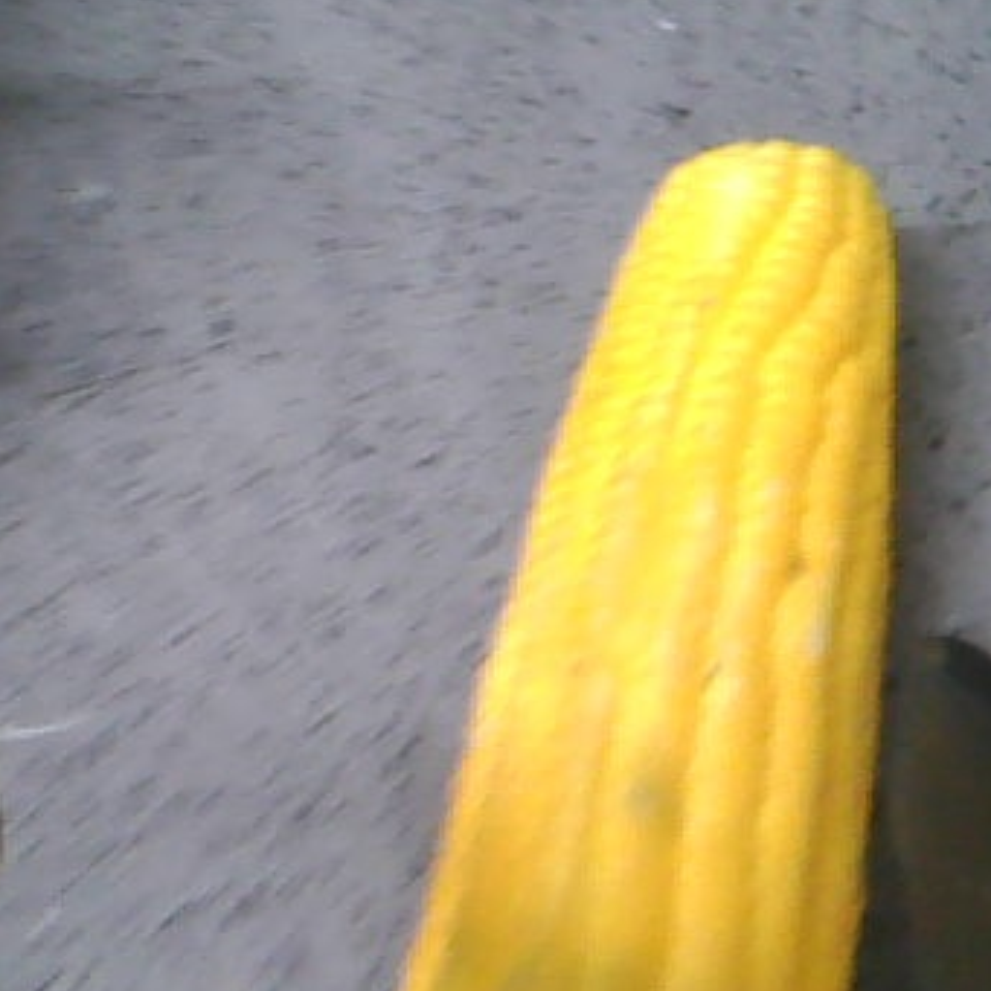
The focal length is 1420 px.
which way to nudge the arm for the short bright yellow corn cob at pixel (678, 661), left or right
Easy: right.

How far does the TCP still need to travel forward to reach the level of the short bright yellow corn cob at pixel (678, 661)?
About 5.1 cm.

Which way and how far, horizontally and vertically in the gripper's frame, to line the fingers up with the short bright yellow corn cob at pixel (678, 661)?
It's 3.1 cm right and 2.3 cm down in the gripper's frame.

